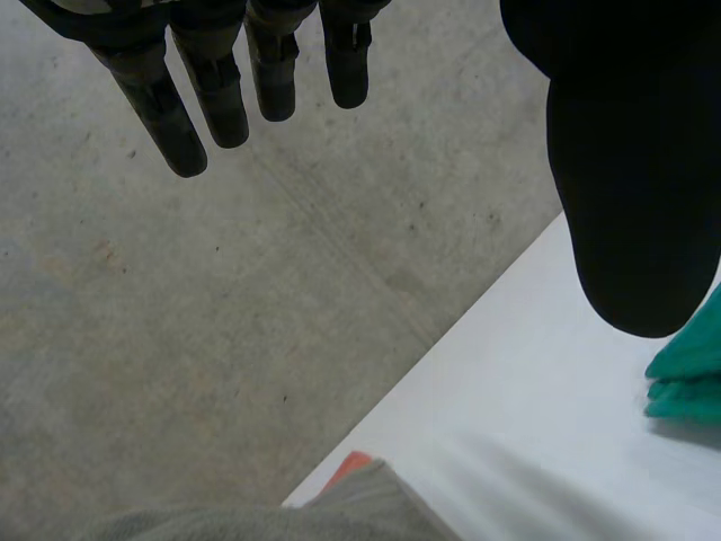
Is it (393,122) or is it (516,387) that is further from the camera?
(393,122)

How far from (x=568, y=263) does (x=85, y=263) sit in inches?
24.23

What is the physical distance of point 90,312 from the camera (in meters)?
0.57

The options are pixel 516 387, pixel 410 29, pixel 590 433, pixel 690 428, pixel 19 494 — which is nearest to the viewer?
pixel 690 428

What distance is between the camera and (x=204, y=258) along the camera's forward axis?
2.002ft

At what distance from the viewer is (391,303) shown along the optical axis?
66.2 centimetres

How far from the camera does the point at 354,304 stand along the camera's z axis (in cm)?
65.0

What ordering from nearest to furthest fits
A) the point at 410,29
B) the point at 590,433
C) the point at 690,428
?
the point at 690,428
the point at 590,433
the point at 410,29

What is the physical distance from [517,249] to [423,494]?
1.505ft

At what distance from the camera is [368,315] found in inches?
25.72

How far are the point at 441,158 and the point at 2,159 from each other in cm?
60.5

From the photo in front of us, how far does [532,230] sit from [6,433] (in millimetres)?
789

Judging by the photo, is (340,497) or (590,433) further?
(340,497)

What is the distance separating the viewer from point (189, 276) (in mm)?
604

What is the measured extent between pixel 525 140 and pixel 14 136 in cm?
74.5

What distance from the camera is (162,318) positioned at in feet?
1.94

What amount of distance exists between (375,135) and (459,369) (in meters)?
0.37

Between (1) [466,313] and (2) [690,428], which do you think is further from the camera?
(1) [466,313]

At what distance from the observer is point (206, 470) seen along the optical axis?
23.18 inches

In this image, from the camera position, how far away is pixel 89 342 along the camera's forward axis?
1.873ft

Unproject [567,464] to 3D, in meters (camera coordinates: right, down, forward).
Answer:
(0.130, 0.121, 0.278)

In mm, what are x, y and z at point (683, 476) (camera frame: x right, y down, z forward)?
(161, 101, 219)

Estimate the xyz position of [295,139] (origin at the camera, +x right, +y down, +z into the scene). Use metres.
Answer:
(-0.097, -0.199, 0.651)
